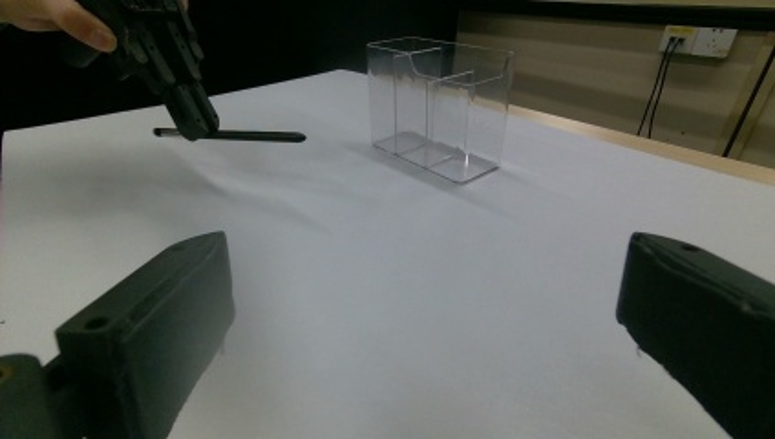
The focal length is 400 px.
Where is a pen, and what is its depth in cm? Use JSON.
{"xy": [256, 136], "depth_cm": 30.5}
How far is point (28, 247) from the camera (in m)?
0.28
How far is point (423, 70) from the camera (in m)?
0.37
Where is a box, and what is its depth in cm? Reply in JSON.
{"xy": [439, 81], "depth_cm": 31.1}
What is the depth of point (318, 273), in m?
0.25
